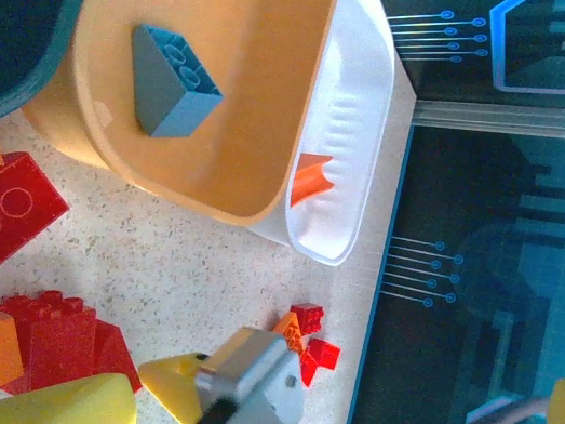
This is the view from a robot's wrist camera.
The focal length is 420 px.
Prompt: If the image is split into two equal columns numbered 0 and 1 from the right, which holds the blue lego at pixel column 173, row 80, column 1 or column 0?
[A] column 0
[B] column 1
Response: B

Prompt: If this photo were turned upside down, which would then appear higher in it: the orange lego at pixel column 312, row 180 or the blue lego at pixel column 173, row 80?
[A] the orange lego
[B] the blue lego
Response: A

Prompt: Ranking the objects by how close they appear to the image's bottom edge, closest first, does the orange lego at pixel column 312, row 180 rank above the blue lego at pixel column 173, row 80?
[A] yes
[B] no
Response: A

